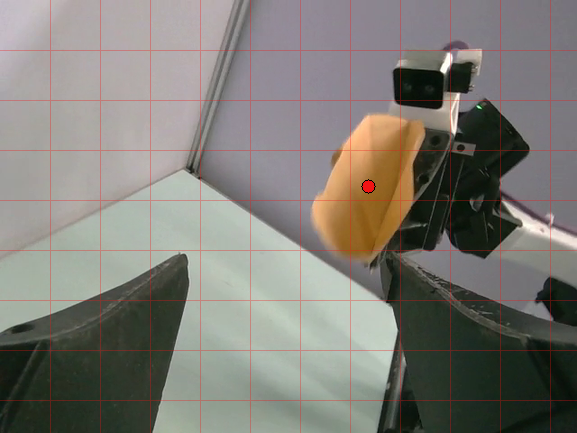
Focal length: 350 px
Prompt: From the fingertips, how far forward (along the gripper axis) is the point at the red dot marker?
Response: 2.1 inches

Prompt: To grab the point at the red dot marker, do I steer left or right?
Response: Right

